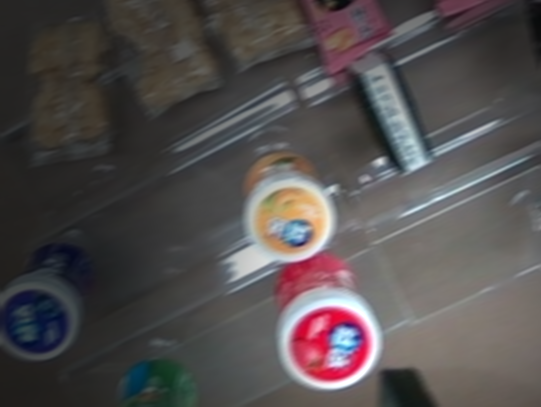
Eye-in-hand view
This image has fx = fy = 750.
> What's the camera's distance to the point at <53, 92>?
57.2 centimeters
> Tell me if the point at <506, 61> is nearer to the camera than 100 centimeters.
Yes
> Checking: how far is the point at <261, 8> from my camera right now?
55.9 centimeters
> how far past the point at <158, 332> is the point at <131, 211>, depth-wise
12.0 centimeters
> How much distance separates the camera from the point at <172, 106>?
58.2 centimeters
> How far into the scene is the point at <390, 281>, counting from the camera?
65.8 centimeters
